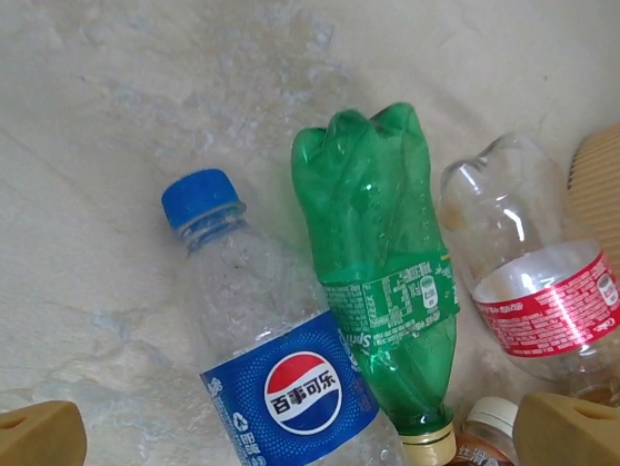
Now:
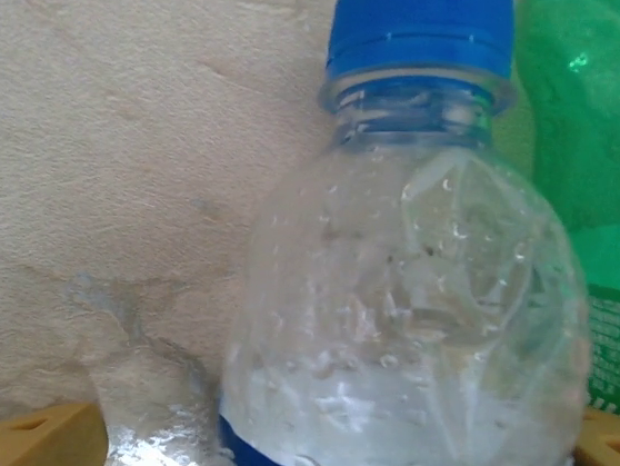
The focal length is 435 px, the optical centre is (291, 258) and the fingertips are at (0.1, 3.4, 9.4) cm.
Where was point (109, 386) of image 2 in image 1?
[112, 367]
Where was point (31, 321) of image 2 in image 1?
[71, 335]
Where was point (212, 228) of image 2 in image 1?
[161, 281]
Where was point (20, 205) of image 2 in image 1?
[66, 275]
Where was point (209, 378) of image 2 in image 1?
[165, 360]
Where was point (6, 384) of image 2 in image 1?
[57, 369]
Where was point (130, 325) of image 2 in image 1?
[122, 333]
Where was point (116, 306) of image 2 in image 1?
[115, 324]
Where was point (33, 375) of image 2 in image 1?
[72, 364]
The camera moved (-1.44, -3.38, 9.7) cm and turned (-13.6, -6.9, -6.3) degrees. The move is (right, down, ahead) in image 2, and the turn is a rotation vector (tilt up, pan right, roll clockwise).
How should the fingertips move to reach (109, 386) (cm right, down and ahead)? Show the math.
Match in image 1: (112, 367)
Lens distortion: small
Corrected for the turn = (112, 367) rotated by (13.6, 6.9, 6.3) degrees = (170, 243)
Shift in y = 243 − 386 = -143 px
Pixels from centre = 243 − 258 = -15 px
Depth = (focal length × move down − pixels from centre × move ahead) ÷ shift = (435 × (-3.38) − (-15) × 9.7) ÷ (-143) = (-1470.3 − (-145.5)) ÷ (-143) = -1324.8 ÷ (-143) = 9.3 cm
Right of the camera = (x − centre x) × depth ÷ focal length = (109 − 291) × 9.3 ÷ 435 = -3.9 cm
Down from the camera = (y − centre y) × depth ÷ focal length = (386 − 258) × 9.3 ÷ 435 = 2.7 cm
Offset = (right, down, depth) − fingertips = (-3.9, 2.7, 9.3) − (0.1, 3.4, 9.4) = (-4.0, -0.7, -0.1) cm
Between the fingers? maybe
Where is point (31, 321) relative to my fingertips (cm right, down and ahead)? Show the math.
Match in image 1: (71, 335)
Lens distortion: small
Corrected for the turn = (71, 335) rotated by (13.6, 6.9, 6.3) degrees = (134, 209)
Shift in y = 209 − 321 = -112 px
Pixels from centre = 209 − 258 = -49 px
Depth = (focal length × move down − pixels from centre × move ahead) ÷ shift = (435 × (-3.38) − (-49) × 9.7) ÷ (-112) = (-1470.3 − (-475.3)) ÷ (-112) = -995 ÷ (-112) = 8.9 cm
Right of the camera = (x − centre x) × depth ÷ focal length = (31 − 291) × 8.9 ÷ 435 = -5.3 cm
Down from the camera = (y − centre y) × depth ÷ focal length = (321 − 258) × 8.9 ÷ 435 = 1.3 cm
Offset = (right, down, depth) − fingertips = (-5.3, 1.3, 8.9) − (0.1, 3.4, 9.4) = (-5.4, -2.1, -0.5) cm
Between the fingers? no
